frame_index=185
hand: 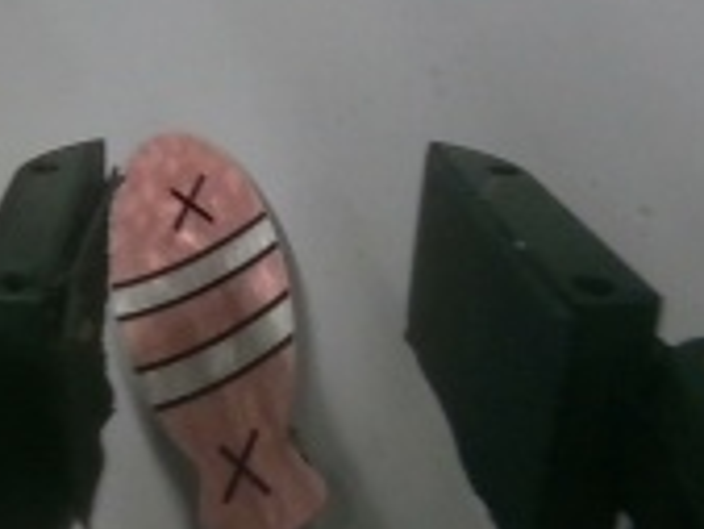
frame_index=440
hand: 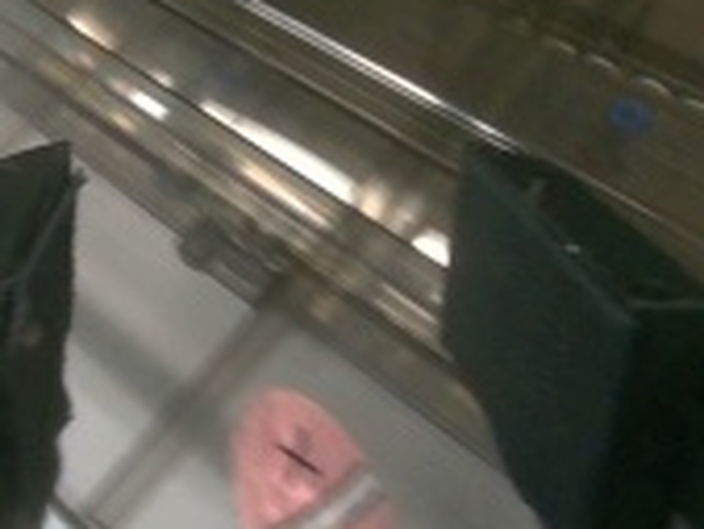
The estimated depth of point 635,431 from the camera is 79 mm.
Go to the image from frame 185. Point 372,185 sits 132 mm from the camera.
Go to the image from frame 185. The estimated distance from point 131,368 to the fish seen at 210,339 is 12 mm.
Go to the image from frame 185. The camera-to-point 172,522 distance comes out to 114 mm.
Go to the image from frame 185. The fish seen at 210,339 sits 117 mm from the camera.
